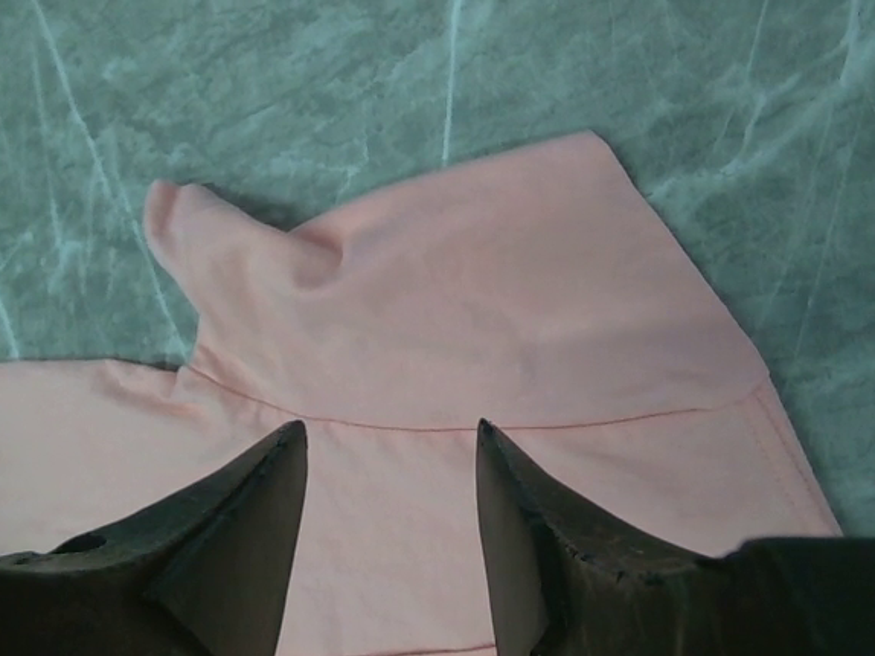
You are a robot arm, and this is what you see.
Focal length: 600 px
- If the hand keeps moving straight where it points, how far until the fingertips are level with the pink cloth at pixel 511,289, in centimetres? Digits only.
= 7.8
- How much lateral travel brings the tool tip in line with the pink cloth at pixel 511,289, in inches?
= right 1.6
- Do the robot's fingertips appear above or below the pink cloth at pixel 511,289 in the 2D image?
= below
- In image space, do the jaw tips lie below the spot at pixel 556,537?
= no
